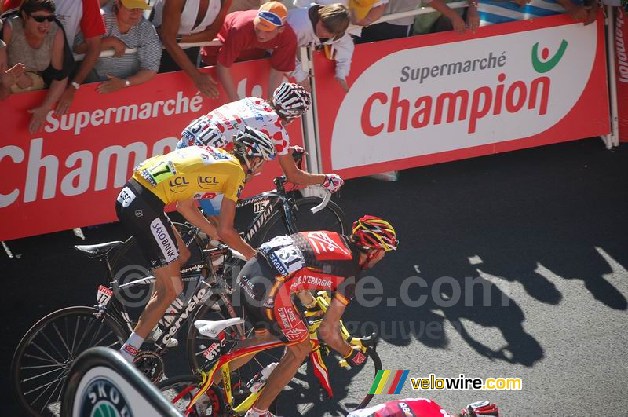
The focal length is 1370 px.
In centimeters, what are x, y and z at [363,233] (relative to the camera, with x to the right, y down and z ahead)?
(32, 16, 885)

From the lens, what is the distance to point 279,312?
855cm

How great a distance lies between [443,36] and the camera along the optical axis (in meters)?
15.7

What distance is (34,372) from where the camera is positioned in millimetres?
9523

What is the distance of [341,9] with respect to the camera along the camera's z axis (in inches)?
520

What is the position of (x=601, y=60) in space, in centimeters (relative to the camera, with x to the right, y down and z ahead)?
(364, -187, 1737)

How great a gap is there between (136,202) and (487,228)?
631 cm

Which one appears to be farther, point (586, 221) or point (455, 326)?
point (586, 221)

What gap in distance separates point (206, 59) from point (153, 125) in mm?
1008

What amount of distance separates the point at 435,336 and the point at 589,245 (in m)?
3.32

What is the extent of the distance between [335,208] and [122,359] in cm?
858

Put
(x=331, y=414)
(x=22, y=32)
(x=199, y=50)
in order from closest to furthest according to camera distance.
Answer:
(x=331, y=414) < (x=22, y=32) < (x=199, y=50)

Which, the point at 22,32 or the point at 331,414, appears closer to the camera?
the point at 331,414

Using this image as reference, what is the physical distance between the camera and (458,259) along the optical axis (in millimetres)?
13477

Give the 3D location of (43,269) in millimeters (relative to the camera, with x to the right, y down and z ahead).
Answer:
(-2479, 561, 12594)

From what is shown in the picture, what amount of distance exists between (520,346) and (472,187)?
507cm

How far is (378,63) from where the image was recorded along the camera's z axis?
15180mm

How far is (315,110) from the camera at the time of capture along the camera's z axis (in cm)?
1487

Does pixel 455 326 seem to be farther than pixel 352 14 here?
No

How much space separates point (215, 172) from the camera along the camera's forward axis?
919 centimetres

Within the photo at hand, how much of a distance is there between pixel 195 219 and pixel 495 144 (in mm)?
8141

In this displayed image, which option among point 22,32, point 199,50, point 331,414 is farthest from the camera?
point 199,50

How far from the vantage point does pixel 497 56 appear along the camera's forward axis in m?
16.2
